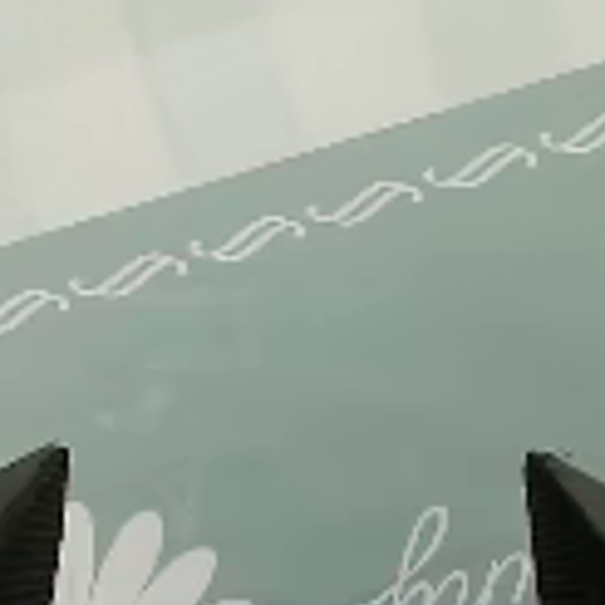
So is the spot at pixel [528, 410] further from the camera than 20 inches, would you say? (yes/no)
no
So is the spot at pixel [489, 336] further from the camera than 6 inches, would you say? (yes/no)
yes
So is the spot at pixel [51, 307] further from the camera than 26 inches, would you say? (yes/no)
no
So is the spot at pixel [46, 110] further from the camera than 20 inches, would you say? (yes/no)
no
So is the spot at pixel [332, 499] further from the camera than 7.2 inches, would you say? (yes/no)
yes
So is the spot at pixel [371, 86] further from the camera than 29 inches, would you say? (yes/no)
no
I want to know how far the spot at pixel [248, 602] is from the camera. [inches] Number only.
13.4
